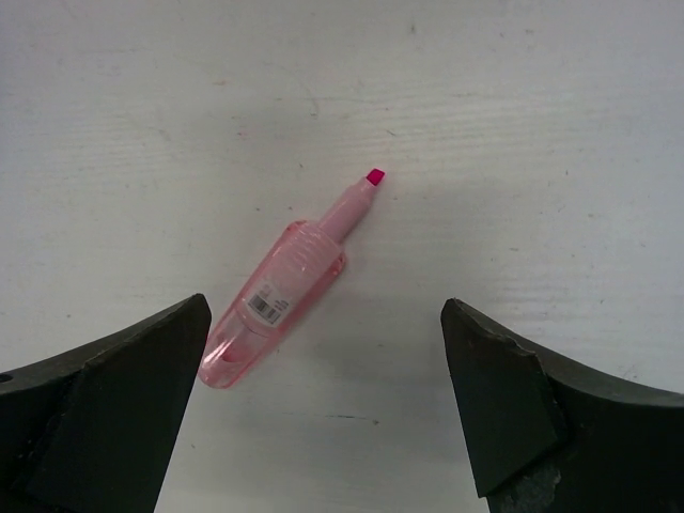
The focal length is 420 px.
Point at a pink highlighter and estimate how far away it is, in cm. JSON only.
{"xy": [302, 264], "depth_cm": 16.3}
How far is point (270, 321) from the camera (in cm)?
16.9
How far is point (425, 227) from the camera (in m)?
0.164
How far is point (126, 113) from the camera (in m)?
0.177
